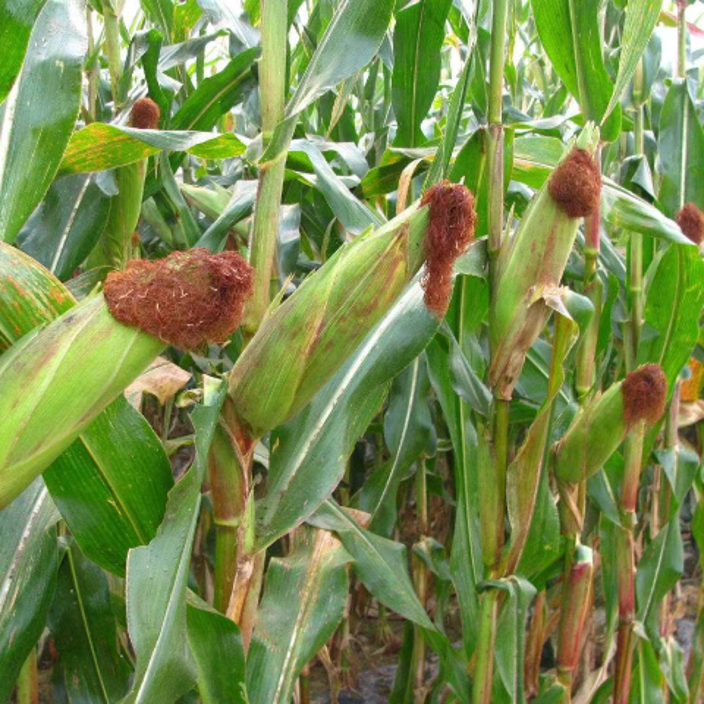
Before I do anything, I need to know how wide the brown corn silk tuft seen at (x=182, y=297) is. [cm]
About 6.1 centimetres across.
I'm curious how long the brown corn silk tuft seen at (x=182, y=297) is. [cm]
It measures roughly 9.2 centimetres.
Work out how long the green husk seen at (x=531, y=279) is. [cm]
I make the green husk seen at (x=531, y=279) about 23.3 centimetres.
Depth comparison between the brown corn silk tuft seen at (x=182, y=297) and the corn leaf seen at (x=339, y=420): which is farther?
The corn leaf is farther.
